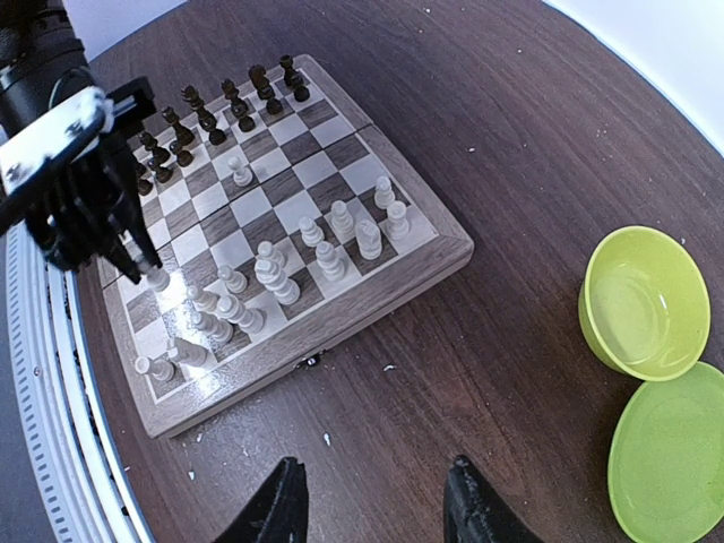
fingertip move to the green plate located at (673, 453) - 24 cm to the right, 13 cm down, 7 cm forward
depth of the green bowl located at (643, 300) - 25 cm
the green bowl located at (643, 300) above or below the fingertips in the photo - above
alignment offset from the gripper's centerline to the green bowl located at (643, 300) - 22 cm to the right, 4 cm down
